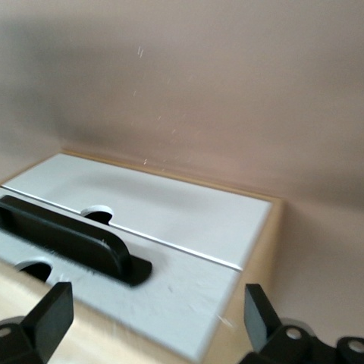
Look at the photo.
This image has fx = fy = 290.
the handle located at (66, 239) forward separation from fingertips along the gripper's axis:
103 mm
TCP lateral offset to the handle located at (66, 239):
Left by 92 mm
